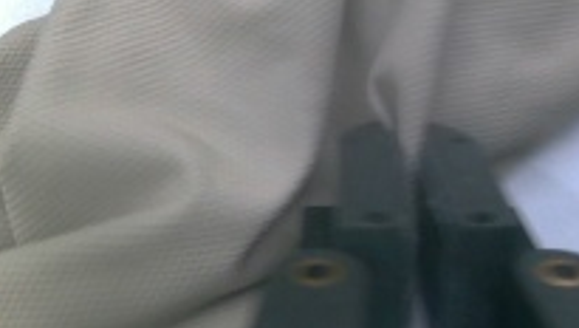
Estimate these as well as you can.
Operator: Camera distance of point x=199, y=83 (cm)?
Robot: 11.3 centimeters.
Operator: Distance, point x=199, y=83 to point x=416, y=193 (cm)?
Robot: 4.6 centimeters.
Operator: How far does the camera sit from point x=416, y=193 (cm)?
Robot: 9.0 centimeters.
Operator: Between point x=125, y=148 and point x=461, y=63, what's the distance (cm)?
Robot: 5.8 centimeters.
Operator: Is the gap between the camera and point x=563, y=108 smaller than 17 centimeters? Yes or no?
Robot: Yes.
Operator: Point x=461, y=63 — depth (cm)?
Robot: 10.4 centimeters.
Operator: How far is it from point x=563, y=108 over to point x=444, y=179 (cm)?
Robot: 3.0 centimeters.
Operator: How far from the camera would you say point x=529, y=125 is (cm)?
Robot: 9.9 centimeters.
